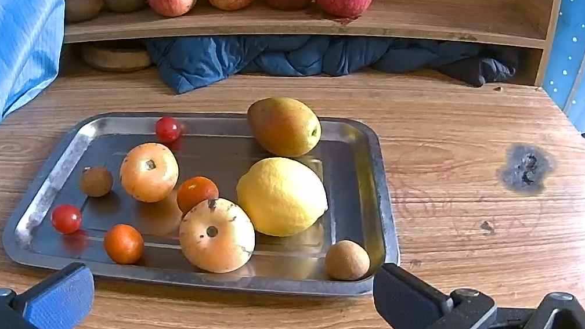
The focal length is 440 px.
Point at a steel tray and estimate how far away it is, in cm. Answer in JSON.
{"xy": [379, 180], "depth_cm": 34.0}
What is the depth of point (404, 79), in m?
0.495
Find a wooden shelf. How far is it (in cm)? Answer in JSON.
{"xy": [431, 18], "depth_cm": 47.8}
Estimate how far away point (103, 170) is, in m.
0.359
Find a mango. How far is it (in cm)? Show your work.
Location: (284, 125)
Edges: (249, 127), (320, 127)
Size in the image = 320 - 249 = 71 px
Actual size ≈ 6.3 cm
Depth = focal length · actual size / size in the image = 440 · 6.3 / 71 = 39.0 cm
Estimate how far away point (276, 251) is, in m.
0.306
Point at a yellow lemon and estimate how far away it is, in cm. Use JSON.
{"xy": [281, 197], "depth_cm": 29.0}
